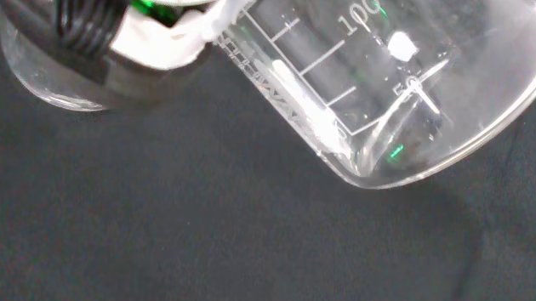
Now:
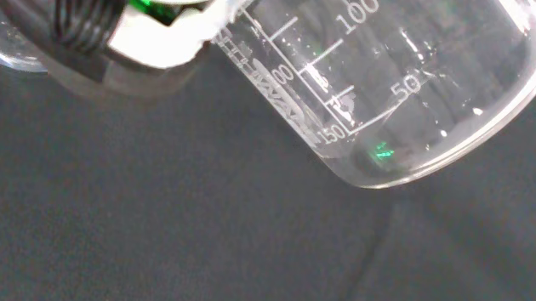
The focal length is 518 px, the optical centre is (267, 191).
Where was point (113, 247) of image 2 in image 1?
[168, 282]
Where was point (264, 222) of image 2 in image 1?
[330, 255]
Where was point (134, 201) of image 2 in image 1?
[189, 234]
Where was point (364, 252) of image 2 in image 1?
[451, 289]
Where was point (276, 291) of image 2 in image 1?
out of view
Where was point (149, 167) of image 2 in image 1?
[203, 198]
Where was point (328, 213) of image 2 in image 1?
[404, 245]
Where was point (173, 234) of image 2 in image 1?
[230, 269]
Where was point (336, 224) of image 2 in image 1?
[414, 257]
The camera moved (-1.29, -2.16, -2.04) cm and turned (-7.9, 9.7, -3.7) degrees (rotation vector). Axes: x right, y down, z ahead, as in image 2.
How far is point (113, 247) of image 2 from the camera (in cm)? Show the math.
Match in image 1: (168, 282)
Lens distortion: small
With the camera's turn undone = (168, 282) rotated by (7.9, -9.7, 3.7) degrees = (72, 203)
Disparity in y = 203 - 247 = -44 px
Pixels from centre = 203 - 191 = 12 px
Depth = (focal length * move down - pixels from centre * move ahead) / disparity = (518 * (-2.16) - 12 * (-2.04)) / (-44) = (-1118.88 - (-24.48)) / (-44) = -1094.4 / (-44) = 24.9 cm
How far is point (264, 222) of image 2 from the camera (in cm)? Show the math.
Match in image 1: (330, 255)
Lens distortion: small
With the camera's turn undone = (330, 255) rotated by (7.9, -9.7, 3.7) degrees = (240, 184)
Disparity in y = 184 - 222 = -38 px
Pixels from centre = 184 - 191 = -7 px
Depth = (focal length * move down - pixels from centre * move ahead) / disparity = (518 * (-2.16) - (-7) * (-2.04)) / (-38) = (-1118.88 - 14.28) / (-38) = -1133.16 / (-38) = 29.8 cm
